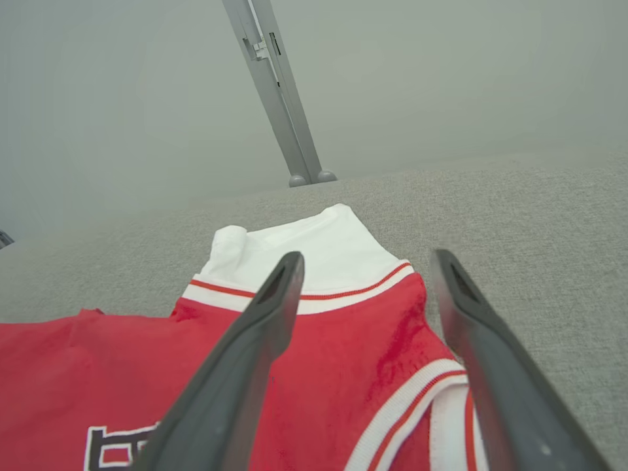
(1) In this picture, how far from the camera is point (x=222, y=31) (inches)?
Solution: About 22.1 in.
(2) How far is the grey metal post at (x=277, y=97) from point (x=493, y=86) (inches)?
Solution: About 15.2 in.
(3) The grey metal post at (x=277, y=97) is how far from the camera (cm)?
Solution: About 61.4 cm.
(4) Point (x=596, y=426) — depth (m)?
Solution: About 0.116 m.
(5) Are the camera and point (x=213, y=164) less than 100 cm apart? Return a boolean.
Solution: True
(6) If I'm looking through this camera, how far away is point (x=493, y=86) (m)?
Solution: About 0.509 m.
